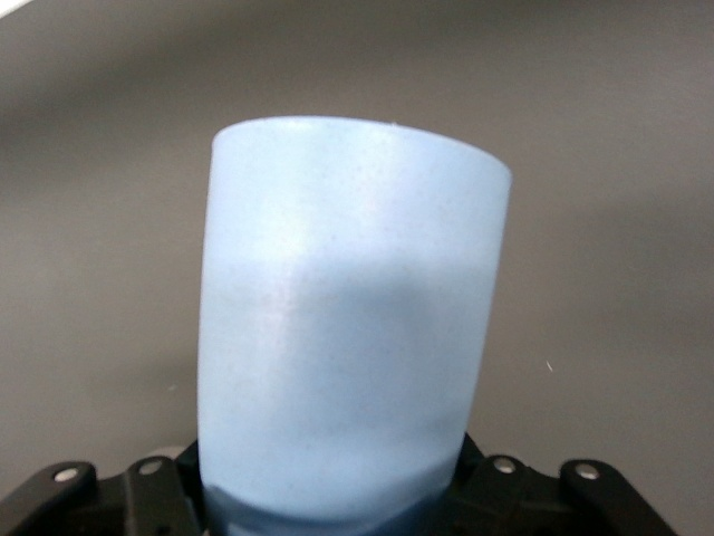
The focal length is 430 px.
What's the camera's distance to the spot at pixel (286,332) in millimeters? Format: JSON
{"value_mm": 82}
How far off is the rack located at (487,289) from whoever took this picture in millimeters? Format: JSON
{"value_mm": null}
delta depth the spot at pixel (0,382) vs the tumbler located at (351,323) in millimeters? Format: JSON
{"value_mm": 495}
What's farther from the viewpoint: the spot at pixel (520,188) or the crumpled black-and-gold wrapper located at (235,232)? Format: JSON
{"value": null}
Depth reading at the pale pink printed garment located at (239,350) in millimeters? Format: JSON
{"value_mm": null}
